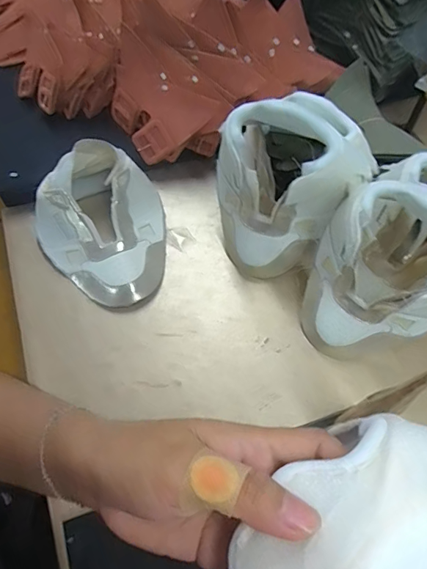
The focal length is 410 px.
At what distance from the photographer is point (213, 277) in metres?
0.526

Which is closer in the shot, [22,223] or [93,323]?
[93,323]

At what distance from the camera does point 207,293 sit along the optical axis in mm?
514

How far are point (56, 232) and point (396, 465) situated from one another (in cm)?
46.1

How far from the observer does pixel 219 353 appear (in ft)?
1.575

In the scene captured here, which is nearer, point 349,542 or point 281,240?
point 349,542

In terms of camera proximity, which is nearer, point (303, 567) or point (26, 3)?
point (303, 567)

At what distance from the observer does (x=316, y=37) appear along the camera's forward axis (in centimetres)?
62.8

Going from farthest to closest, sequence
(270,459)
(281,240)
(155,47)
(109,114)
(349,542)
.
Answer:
(109,114)
(155,47)
(281,240)
(270,459)
(349,542)

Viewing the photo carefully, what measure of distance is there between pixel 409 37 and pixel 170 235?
0.401 metres

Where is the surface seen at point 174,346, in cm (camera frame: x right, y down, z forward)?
(-4.5, 7.3, 48.4)

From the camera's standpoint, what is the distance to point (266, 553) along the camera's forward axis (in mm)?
169

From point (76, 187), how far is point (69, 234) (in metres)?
0.087

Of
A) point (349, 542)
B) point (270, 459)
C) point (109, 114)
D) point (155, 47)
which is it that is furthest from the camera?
point (109, 114)

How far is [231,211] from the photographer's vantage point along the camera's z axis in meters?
0.510

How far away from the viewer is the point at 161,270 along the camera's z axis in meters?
0.526

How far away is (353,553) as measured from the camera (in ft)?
0.520

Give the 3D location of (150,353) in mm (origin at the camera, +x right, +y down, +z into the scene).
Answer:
(-74, 81, 483)

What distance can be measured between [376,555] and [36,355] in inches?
16.49

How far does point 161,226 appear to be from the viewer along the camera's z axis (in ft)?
1.823

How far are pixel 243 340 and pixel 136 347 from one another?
0.127m

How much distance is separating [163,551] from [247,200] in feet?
1.193

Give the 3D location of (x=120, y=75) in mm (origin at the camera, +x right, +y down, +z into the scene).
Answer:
(-128, -289, 567)
